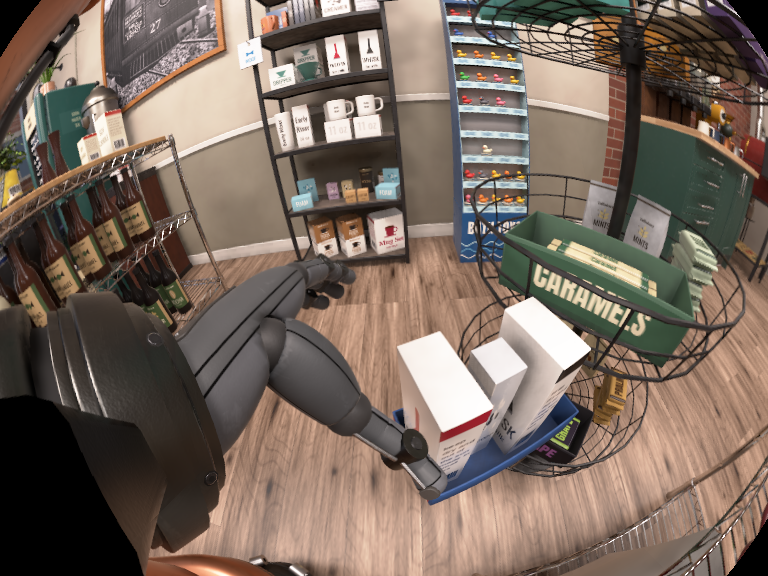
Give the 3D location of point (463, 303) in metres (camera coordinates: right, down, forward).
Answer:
(0.332, 0.065, 1.095)

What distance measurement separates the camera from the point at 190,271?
1.678 m

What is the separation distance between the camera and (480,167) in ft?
3.737

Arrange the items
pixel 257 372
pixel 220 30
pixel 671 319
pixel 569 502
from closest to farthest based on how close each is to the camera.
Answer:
pixel 257 372
pixel 671 319
pixel 569 502
pixel 220 30

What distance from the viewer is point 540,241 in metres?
0.369

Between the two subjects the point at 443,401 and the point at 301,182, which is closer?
the point at 443,401

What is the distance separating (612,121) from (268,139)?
2.019m

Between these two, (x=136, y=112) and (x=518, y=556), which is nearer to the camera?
(x=518, y=556)

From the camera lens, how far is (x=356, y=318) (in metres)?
1.094

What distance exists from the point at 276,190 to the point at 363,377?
120.4 cm

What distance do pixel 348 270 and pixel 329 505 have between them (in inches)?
26.24

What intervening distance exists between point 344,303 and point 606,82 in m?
2.063

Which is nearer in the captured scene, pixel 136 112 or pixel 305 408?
pixel 305 408

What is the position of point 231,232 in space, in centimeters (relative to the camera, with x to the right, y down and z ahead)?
(-103.8, -37.8, 161.0)

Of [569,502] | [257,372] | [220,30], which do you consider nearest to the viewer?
[257,372]

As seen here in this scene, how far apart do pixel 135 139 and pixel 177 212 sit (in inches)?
27.42

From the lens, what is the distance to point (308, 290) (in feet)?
0.606

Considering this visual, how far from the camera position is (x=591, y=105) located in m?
1.020

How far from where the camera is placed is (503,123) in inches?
40.26

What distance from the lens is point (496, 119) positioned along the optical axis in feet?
3.335

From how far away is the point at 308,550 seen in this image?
413 mm

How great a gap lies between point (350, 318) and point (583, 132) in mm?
1730

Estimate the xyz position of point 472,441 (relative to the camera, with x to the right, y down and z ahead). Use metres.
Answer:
(0.073, 0.126, 0.189)
